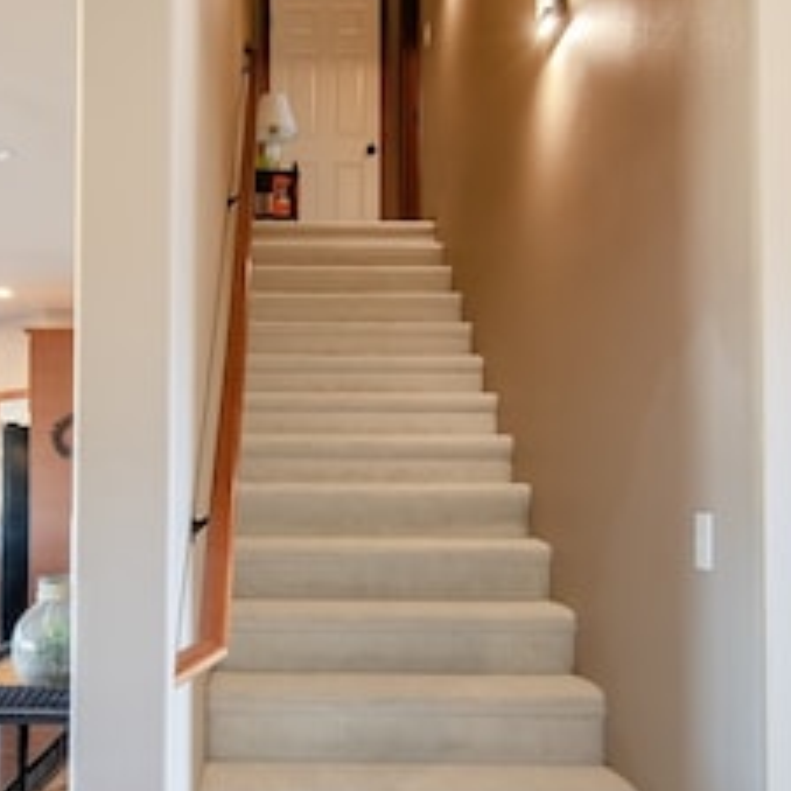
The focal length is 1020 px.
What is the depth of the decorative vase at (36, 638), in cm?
250.2
